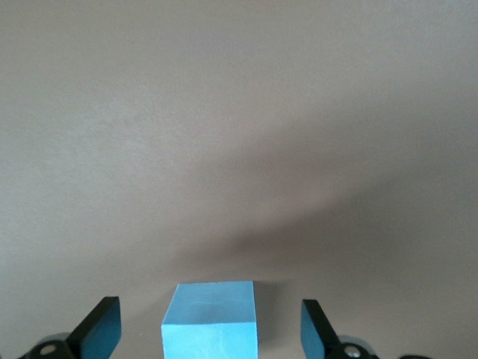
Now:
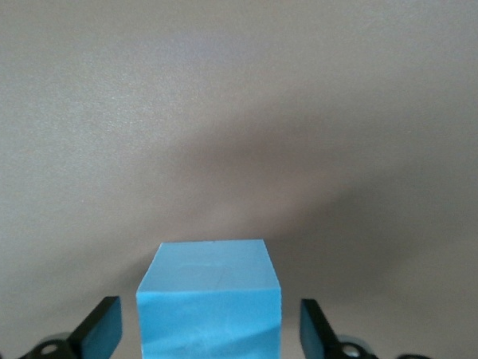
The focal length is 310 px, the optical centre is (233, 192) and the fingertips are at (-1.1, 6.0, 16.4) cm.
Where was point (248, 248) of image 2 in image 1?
[239, 289]
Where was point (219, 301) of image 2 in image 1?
[217, 333]
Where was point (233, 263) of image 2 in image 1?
[227, 302]
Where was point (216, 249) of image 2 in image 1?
[216, 289]
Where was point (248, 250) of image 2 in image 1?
[239, 291]
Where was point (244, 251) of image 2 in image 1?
[236, 291]
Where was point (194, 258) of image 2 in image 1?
[201, 298]
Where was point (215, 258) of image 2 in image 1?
[215, 297]
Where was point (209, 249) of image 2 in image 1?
[211, 289]
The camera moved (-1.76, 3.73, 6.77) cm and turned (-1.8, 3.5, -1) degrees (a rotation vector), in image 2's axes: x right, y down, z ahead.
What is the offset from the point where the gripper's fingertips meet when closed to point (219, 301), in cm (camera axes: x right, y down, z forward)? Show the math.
Same point in image 1: (217, 333)
Lens distortion: small
Corrected for the turn = (217, 333) rotated by (1.8, -3.5, 1) degrees = (196, 322)
Parallax in x = 196 - 219 = -23 px
Pixels from centre = 196 - 233 = -37 px
Depth = (focal length × move right - pixels from centre × move ahead) / parallax = (310 × (-1.76) - (-37) × 6.77) / (-23) = (-545.6 - (-250.49)) / (-23) = -295.11 / (-23) = 12.8 cm
Right of the camera = (x - centre x) × depth / focal length = (219 - 233) × 12.8 / 310 = -0.6 cm
Down from the camera = (y - centre y) × depth / focal length = (301 - 192) × 12.8 / 310 = 4.5 cm
Offset = (right, down, depth) - fingertips = (-0.6, 4.5, 12.8) - (-1.1, 6.0, 16.4) = (0.5, -1.5, -3.6) cm
If I closed now, would that point be between the fingertips? maybe
